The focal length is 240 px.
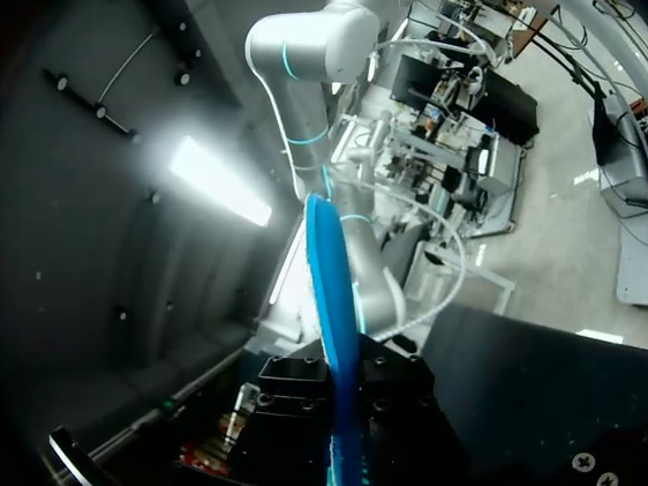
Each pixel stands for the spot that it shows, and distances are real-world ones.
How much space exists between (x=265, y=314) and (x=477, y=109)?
5.378 meters

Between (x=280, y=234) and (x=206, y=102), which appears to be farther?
(x=280, y=234)

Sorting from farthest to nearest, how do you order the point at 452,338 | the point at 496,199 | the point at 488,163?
the point at 496,199 > the point at 488,163 > the point at 452,338

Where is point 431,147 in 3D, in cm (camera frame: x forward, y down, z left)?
(174.0, -79.0, -86.2)

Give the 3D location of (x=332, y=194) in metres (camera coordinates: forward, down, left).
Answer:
(0.485, -0.097, -0.017)

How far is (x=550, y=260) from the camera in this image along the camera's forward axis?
0.868 metres

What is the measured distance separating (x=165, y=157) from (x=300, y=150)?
2.244 metres

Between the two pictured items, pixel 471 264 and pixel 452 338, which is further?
pixel 471 264

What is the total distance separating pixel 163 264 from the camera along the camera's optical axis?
2.573 m

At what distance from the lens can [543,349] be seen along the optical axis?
195mm

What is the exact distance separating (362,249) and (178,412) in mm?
4233

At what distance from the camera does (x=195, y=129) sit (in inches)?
82.73

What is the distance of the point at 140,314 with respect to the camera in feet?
7.699

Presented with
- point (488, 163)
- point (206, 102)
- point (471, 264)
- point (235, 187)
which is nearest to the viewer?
point (471, 264)

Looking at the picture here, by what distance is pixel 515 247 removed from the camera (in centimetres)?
123.7

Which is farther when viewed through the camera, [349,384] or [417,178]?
[417,178]

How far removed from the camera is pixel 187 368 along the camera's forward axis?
3178mm

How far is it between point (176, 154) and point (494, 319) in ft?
6.973

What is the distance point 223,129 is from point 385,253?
226.8cm

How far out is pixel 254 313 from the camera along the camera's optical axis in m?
5.259

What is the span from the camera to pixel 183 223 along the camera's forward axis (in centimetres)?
268.3

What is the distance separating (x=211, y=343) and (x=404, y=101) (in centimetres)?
493.5

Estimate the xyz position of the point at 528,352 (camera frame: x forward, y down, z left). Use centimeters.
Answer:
(22.0, 15.0, -27.7)
